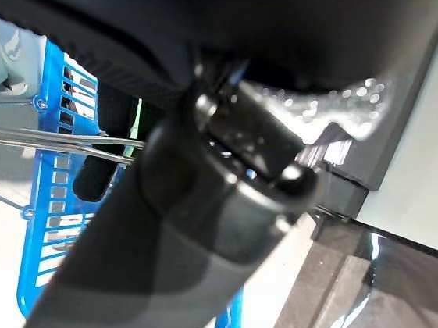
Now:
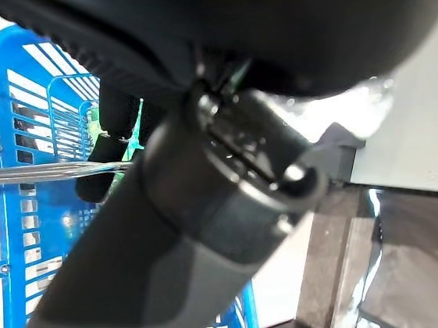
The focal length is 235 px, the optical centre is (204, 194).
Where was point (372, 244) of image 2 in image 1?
[362, 285]
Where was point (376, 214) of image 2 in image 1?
[373, 258]
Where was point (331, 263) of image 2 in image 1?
[317, 293]
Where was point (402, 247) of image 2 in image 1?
[390, 296]
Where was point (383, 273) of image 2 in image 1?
[365, 316]
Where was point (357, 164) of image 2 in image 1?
[366, 205]
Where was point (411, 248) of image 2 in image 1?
[398, 300]
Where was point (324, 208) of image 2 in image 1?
[324, 238]
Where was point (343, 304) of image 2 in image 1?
out of view
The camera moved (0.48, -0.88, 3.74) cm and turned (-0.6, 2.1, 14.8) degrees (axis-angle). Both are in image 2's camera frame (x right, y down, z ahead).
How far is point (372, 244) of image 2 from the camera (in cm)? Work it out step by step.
Match in image 1: (362, 285)
Lens distortion: small
Corrected for the turn = (362, 285) rotated by (0.6, -2.1, -14.8) degrees = (366, 239)
Disparity in x = 366 - 372 = -6 px, too small to triangulate
Estimated depth ≈ 88.8 cm
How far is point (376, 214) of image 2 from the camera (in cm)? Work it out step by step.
Match in image 1: (373, 258)
Lens distortion: small
Corrected for the turn = (373, 258) rotated by (0.6, -2.1, -14.8) degrees = (370, 211)
Disparity in x = 370 - 376 = -6 px, too small to triangulate
Estimated depth ≈ 87.1 cm
